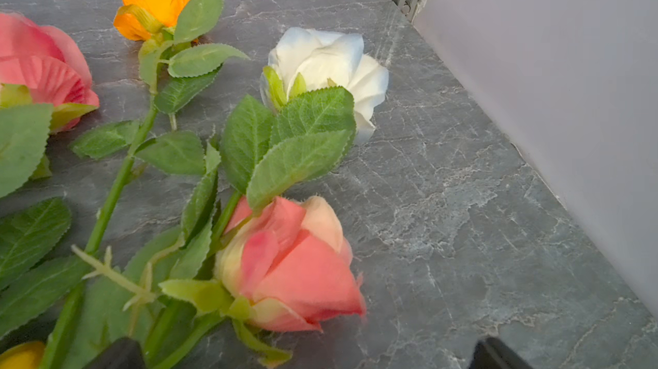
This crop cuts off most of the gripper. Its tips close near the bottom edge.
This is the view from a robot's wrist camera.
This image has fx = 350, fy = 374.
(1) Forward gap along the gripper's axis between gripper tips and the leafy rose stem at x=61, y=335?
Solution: The leafy rose stem at x=61, y=335: 2.4 cm.
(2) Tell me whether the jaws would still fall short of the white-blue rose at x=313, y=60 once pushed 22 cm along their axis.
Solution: Nope.
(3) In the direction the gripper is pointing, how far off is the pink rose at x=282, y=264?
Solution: 4.2 cm or so.
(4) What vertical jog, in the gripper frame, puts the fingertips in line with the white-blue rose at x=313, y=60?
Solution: It's 4.7 cm up in the gripper's frame.
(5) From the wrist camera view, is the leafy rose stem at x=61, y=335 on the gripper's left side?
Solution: Yep.
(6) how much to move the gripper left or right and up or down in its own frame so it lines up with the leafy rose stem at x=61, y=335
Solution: It's 9.0 cm left and 2.2 cm down.
